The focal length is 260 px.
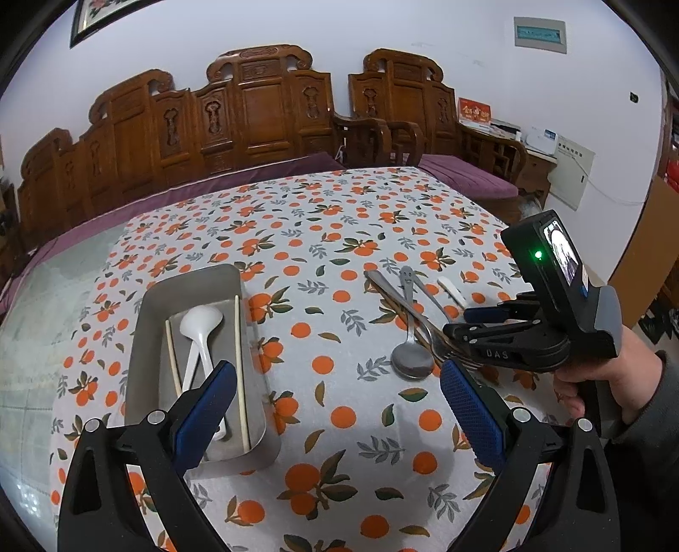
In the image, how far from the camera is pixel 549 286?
0.131 meters

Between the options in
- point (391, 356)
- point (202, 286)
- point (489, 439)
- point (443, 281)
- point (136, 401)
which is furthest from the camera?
point (443, 281)

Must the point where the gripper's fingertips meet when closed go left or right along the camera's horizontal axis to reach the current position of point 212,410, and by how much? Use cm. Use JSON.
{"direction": "left", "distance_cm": 4.9}

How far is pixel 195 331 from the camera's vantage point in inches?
9.66

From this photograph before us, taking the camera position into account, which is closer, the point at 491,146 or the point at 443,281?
the point at 443,281

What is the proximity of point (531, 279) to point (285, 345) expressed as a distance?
0.229 meters

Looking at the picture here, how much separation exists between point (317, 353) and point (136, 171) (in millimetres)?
1343

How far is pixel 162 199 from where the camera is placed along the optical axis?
893mm

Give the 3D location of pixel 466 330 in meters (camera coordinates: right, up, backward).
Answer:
(0.122, -0.040, -0.227)

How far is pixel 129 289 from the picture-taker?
31.9 cm

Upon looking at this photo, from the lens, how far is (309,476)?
0.165 meters

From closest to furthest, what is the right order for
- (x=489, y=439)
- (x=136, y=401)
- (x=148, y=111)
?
(x=489, y=439), (x=136, y=401), (x=148, y=111)

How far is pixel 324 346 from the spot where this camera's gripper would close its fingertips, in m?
0.132

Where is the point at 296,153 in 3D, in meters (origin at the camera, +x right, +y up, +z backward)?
(-0.210, 0.662, -1.143)

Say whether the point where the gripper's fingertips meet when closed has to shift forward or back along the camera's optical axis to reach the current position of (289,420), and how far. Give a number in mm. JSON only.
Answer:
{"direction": "forward", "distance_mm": 70}

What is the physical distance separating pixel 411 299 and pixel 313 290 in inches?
4.71

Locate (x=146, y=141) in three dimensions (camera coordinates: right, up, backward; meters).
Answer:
(-0.943, 0.721, -0.860)

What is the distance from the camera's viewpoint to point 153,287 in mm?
245

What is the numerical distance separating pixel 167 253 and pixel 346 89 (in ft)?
4.156

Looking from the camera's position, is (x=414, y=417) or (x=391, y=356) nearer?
(x=414, y=417)

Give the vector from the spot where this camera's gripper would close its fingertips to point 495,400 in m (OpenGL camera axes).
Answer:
(0.057, -0.006, 0.054)

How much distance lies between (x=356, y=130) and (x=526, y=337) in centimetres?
99.1

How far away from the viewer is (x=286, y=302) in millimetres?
304

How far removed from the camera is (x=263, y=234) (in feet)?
1.380

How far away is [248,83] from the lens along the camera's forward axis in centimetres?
90.6

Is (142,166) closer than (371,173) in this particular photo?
No

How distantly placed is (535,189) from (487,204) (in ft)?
2.348
